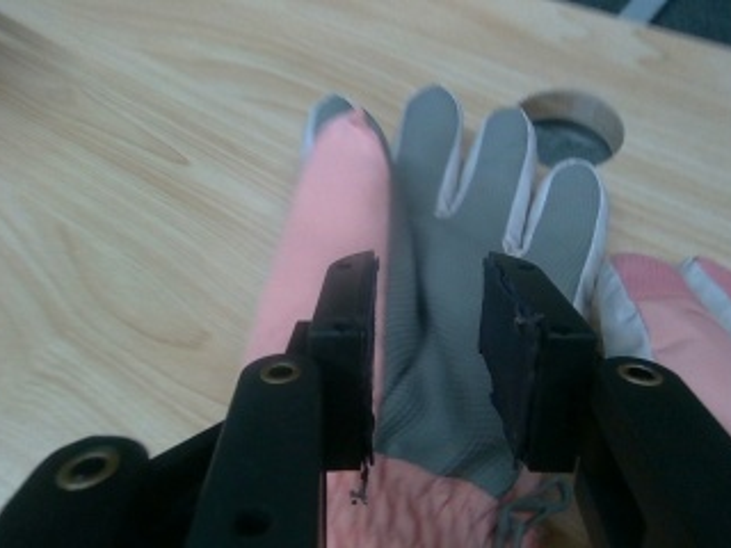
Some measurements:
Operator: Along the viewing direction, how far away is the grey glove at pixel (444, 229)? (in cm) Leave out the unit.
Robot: 16.3
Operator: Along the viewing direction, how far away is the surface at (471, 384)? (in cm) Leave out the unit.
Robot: 11.5
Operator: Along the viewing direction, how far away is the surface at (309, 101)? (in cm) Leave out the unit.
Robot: 24.7
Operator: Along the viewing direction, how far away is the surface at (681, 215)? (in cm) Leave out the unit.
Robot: 18.8
